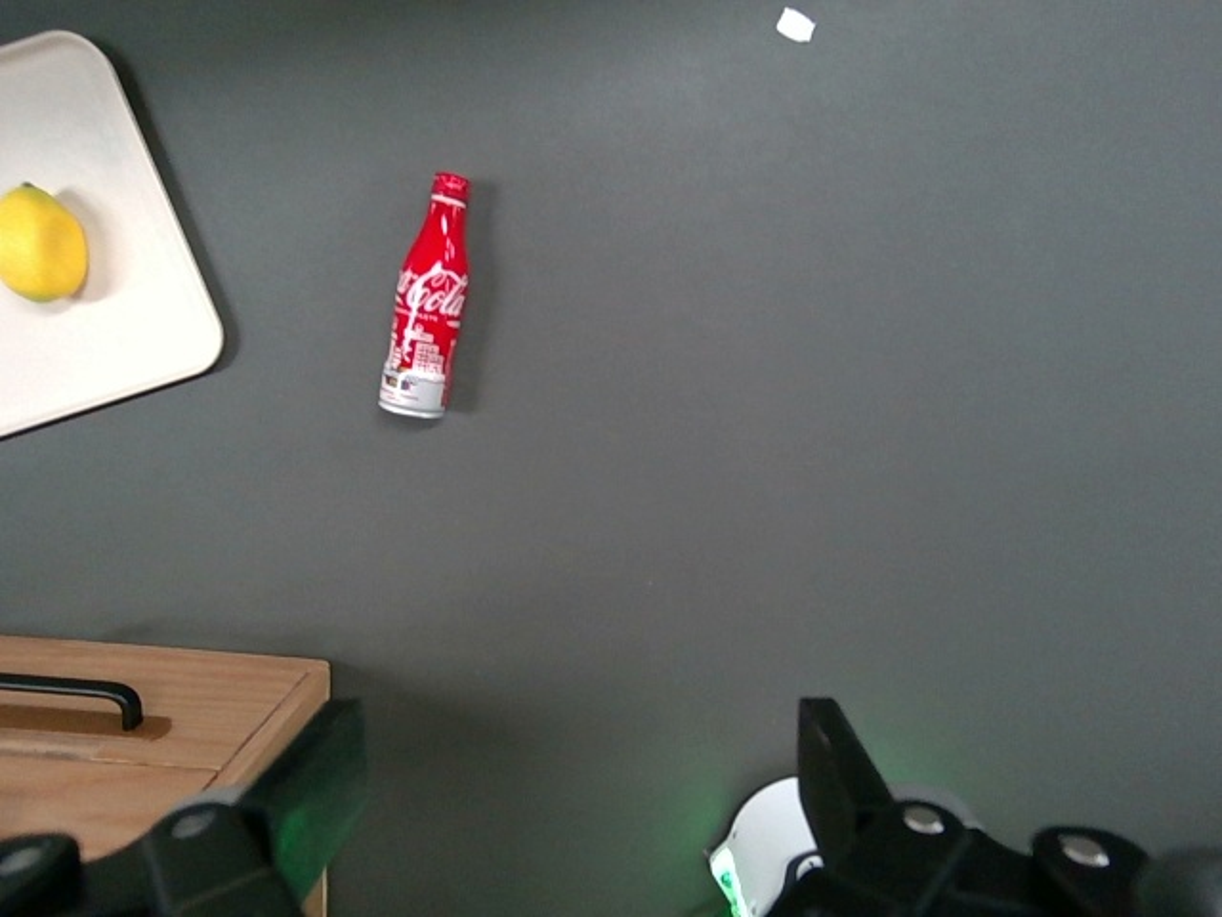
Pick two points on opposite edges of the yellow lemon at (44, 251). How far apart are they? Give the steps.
Real size ≈ 7.7 cm
Edge pixels: (44, 191), (44, 300)
Apparent size = 300 - 191 = 109 px
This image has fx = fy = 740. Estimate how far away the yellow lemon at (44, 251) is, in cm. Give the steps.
Distance from the camera = focal length * real size / apparent size = 740 * 7.7 / 109 = 52.3 cm
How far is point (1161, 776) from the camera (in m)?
0.68
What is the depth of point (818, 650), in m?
0.64
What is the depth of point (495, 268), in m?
0.57
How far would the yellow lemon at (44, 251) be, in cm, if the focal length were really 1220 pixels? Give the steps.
Distance from the camera = focal length * real size / apparent size = 1220 * 7.7 / 109 = 86.2 cm
